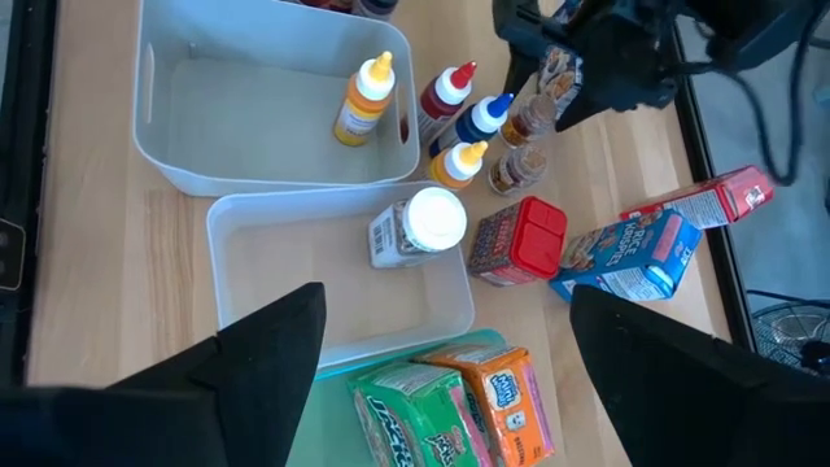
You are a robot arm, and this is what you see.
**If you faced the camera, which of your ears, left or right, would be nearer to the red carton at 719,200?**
left

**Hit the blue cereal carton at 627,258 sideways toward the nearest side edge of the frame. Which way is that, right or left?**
right

